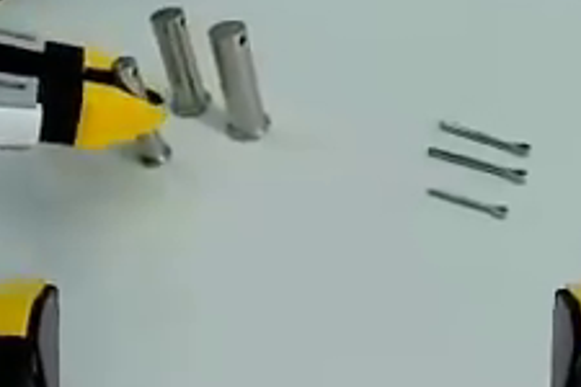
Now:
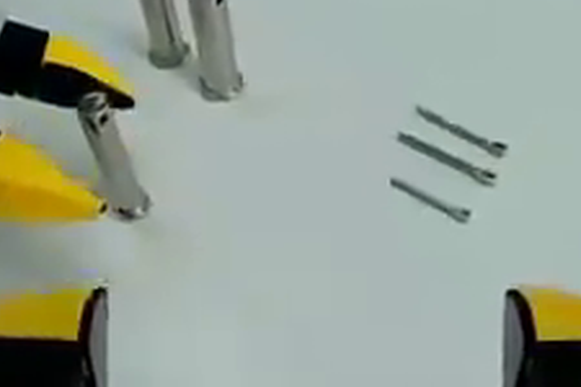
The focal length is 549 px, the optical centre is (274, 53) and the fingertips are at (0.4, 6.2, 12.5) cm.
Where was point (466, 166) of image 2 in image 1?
[496, 168]
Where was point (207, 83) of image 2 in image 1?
[234, 125]
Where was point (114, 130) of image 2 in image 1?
[163, 167]
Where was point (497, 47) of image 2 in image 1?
[503, 60]
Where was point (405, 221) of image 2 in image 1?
[446, 226]
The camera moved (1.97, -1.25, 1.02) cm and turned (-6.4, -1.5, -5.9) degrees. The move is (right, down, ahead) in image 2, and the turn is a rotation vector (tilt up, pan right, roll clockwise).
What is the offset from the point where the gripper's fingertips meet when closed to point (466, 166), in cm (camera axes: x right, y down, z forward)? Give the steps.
Same point in image 1: (496, 168)
Lens distortion: too large to triangulate
Depth ≈ 23.6 cm
Right of the camera ≈ 8.7 cm
Down from the camera ≈ 5.2 cm
From the fingertips = (right, down, depth) − fingertips = (8.7, 5.2, 23.6) − (0.4, 6.2, 12.5) = (8.3, -1.0, 11.1) cm
Between the fingers? no
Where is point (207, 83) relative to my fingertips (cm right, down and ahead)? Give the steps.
Same point in image 1: (234, 125)
Lens distortion: small
Without the rotation = (234, 125) rotated by (6.4, 1.5, 5.9) degrees = (245, 60)
Parallax in x = 245 − 207 = 38 px
Pixels from centre = 245 − 274 = -29 px
Depth = (focal length × move right − pixels from centre × move ahead) ÷ parallax = (549 × 1.97 − (-29) × 1.02) ÷ 38 = (1081.53 − (-29.58)) ÷ 38 = 1111.11 ÷ 38 = 29.2 cm
Right of the camera = (x − centre x) × depth ÷ focal length = (207 − 274) × 29.2 ÷ 549 = -3.6 cm
Down from the camera = (y − centre y) × depth ÷ focal length = (83 − 53) × 29.2 ÷ 549 = 1.6 cm
From the fingertips = (right, down, depth) − fingertips = (-3.6, 1.6, 29.2) − (0.4, 6.2, 12.5) = (-4.0, -4.6, 16.7) cm
Between the fingers? no
